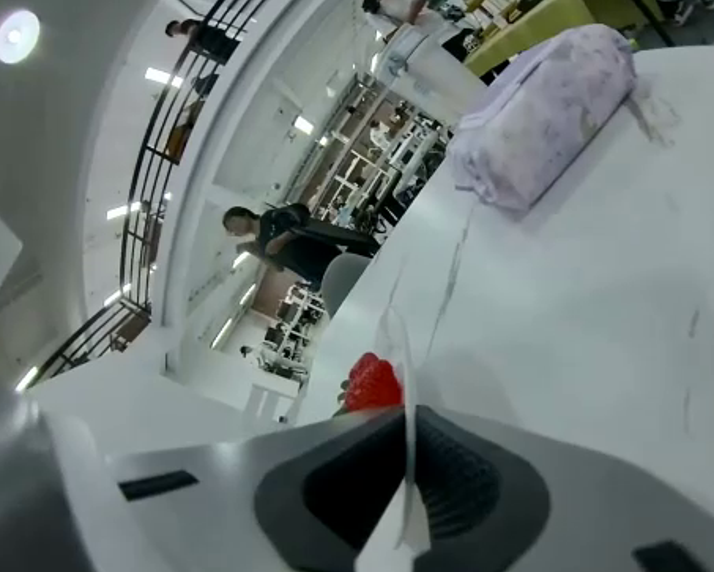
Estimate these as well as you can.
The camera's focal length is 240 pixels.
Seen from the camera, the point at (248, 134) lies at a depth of 109.0 inches.
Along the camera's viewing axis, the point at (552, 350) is 3.6 inches out.
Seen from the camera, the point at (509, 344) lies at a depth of 4.7 inches.
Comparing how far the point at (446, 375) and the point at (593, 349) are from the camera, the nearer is the point at (593, 349).
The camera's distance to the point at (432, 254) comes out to 10.5 inches.
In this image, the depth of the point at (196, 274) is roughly 141.5 inches.
